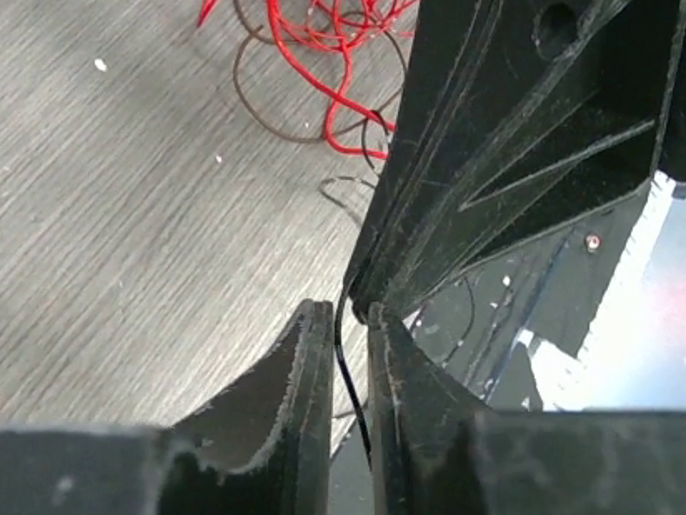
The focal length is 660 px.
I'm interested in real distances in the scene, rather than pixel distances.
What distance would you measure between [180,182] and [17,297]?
3.10 inches

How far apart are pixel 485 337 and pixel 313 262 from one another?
0.111m

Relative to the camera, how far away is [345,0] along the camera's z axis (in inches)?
13.19

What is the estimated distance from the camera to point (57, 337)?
0.253 meters

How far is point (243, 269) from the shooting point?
294 millimetres

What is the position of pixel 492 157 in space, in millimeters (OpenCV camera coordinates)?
(31, -21, 134)

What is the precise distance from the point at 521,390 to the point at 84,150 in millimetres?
255

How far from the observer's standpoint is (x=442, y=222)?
141 mm

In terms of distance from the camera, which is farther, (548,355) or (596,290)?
(596,290)

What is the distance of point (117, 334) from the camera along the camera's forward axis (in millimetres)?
265

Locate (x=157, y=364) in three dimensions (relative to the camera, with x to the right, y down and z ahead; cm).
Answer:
(-7.6, 4.3, 27.1)

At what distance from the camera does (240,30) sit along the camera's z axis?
30.5 centimetres

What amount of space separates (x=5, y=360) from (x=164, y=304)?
0.061 m

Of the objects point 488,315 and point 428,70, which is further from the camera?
point 488,315

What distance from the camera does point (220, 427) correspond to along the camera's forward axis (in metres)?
0.078

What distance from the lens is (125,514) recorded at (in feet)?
0.105

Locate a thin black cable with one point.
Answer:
(353,397)

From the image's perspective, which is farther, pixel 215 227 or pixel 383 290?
pixel 215 227
